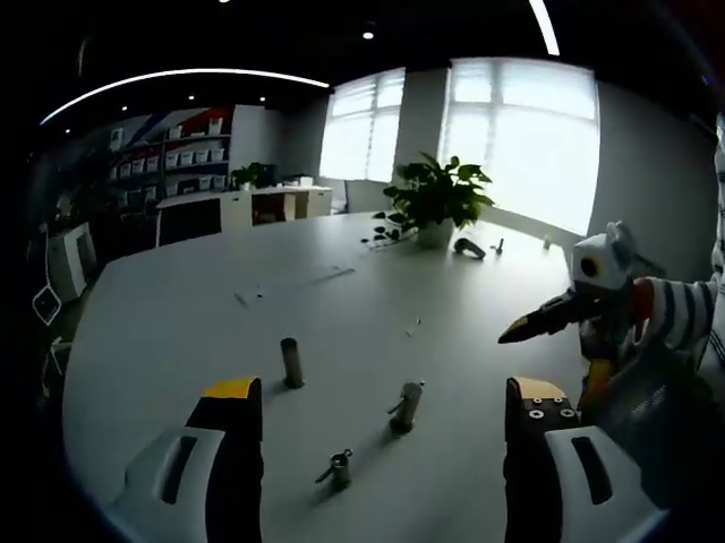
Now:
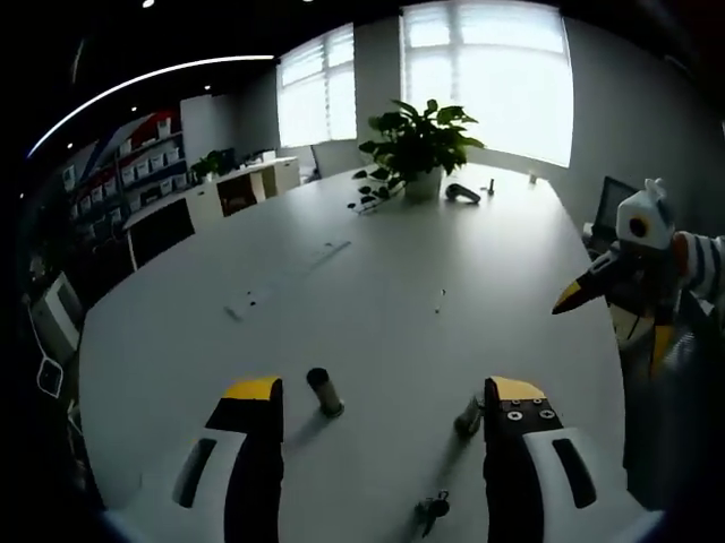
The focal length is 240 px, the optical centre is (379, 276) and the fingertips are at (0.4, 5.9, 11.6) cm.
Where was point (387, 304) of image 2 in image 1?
[369, 321]
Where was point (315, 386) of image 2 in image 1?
[284, 349]
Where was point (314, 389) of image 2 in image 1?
[283, 353]
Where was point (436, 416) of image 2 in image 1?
[378, 411]
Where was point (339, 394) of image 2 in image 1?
[304, 375]
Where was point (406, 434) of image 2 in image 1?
[347, 417]
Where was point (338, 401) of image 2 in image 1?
[301, 374]
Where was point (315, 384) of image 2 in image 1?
[285, 347]
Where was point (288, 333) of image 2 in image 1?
[280, 323]
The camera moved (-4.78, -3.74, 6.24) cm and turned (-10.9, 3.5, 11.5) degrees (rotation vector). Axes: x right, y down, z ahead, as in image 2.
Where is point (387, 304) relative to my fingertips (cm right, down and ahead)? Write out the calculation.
Match in image 1: (369, 321)
Lens distortion: small
Corrected for the turn = (369, 321) rotated by (10.9, -3.5, -11.5) degrees = (359, 278)
Shift in x = 359 − 387 = -28 px
Pixels from centre = 359 − 379 = -20 px
Depth = (focal length × move right − pixels from centre × move ahead) / shift = (240 × (-4.78) − (-20) × 6.24) / (-28) = (-1147.2 − (-124.8)) / (-28) = -1022.4 / (-28) = 36.5 cm
Right of the camera = (x − centre x) × depth / focal length = (387 − 379) × 36.5 / 240 = 1.2 cm
Down from the camera = (y − centre y) × depth / focal length = (304 − 276) × 36.5 / 240 = 4.3 cm
Offset = (right, down, depth) − fingertips = (1.2, 4.3, 36.5) − (0.4, 5.9, 11.6) = (0.8, -1.6, 24.9) cm
If I closed now, would that point be between the fingertips? no
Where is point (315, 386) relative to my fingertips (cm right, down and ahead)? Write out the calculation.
Match in image 1: (284, 349)
Lens distortion: small
Corrected for the turn = (284, 349) rotated by (10.9, -3.5, -11.5) degrees = (283, 321)
Shift in y = 321 − 386 = -65 px
Pixels from centre = 321 − 276 = 45 px
Depth = (focal length × move down − pixels from centre × move ahead) / shift = (240 × (-3.74) − 45 × 6.24) / (-65) = (-897.6 − 280.8) / (-65) = -1178.4 / (-65) = 18.1 cm
Right of the camera ≈ -5.4 cm
Down from the camera ≈ 9.2 cm
Offset = (right, down, depth) − fingertips = (-5.4, 9.2, 18.1) − (0.4, 5.9, 11.6) = (-5.8, 3.3, 6.5) cm
If I closed now, would that point be between the fingertips? no
